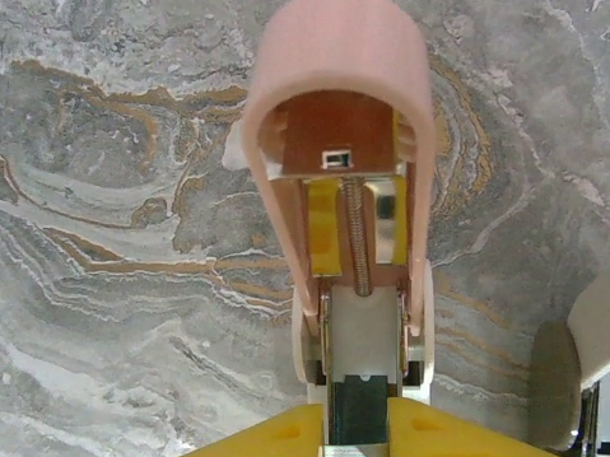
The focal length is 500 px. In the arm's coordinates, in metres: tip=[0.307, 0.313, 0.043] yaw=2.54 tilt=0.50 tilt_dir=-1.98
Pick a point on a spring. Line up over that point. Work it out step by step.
Spring: pixel (358, 241)
Going straight down, the gripper lands at: (356, 427)
Gap right in the picture: about 0.003 m
Gap up in the picture: about 0.035 m
Picture right, in the arm's axes = (cos(yaw), sin(yaw)) = (cos(2.54), sin(2.54)) = (-0.824, 0.566)
Picture up, in the arm's axes = (-sin(yaw), cos(yaw)) = (-0.566, -0.824)
Move = gap right * picture right + gap up * picture up = 0.003 * (-0.824, 0.566) + 0.035 * (-0.566, -0.824) = (-0.022, -0.027) m
Goal = tip + move = (0.307, 0.313) + (-0.022, -0.027) = (0.285, 0.286) m
Distance to move = sqrt((-0.022)^2 + (-0.027)^2) = 0.035 m
Lined up already (within 0.02 m)? 0.035 >= 0.02, so no
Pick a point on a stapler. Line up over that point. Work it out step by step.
Stapler: pixel (343, 101)
Going straight down, the gripper lands at: (356, 427)
Gap right in the picture: about 0.003 m
Gap up in the picture: about 0.050 m
Picture right, in the arm's axes = (cos(yaw), sin(yaw)) = (cos(2.54), sin(2.54)) = (-0.824, 0.566)
Picture up, in the arm's axes = (-sin(yaw), cos(yaw)) = (-0.566, -0.824)
Move = gap right * picture right + gap up * picture up = 0.003 * (-0.824, 0.566) + 0.050 * (-0.566, -0.824) = (-0.031, -0.040) m
Goal = tip + move = (0.307, 0.313) + (-0.031, -0.040) = (0.276, 0.273) m
Distance to move = sqrt((-0.031)^2 + (-0.040)^2) = 0.051 m
Lined up already (within 0.02 m)? 0.051 >= 0.02, so no
